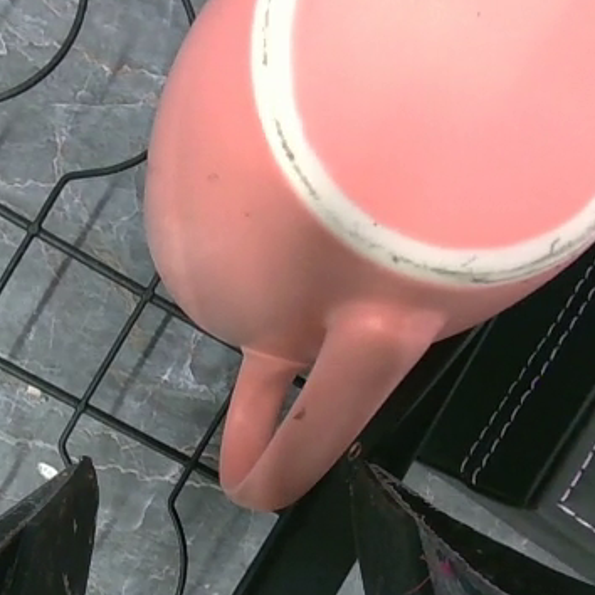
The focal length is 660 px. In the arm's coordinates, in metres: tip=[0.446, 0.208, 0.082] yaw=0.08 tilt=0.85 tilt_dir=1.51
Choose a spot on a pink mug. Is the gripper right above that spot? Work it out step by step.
Pink mug: pixel (382, 160)
Spot straight below the gripper: (204, 458)
Gap right in the picture ≈ 0.012 m
Gap up in the picture ≈ 0.052 m
Picture right, in the arm's axes = (cos(yaw), sin(yaw)) = (cos(0.08), sin(0.08)) = (0.997, 0.080)
Picture up, in the arm's axes = (-sin(yaw), cos(yaw)) = (-0.080, 0.997)
Move = gap right × picture right + gap up × picture up = 0.012 × (0.997, 0.080) + 0.052 × (-0.080, 0.997) = (0.008, 0.053) m
New position = tip + move = (0.446, 0.208) + (0.008, 0.053) = (0.454, 0.261) m
Length of the move = √(0.008² + 0.053²) = 0.054 m
Lined up (within 0.02 m)? 0.054 ≥ 0.02, so no
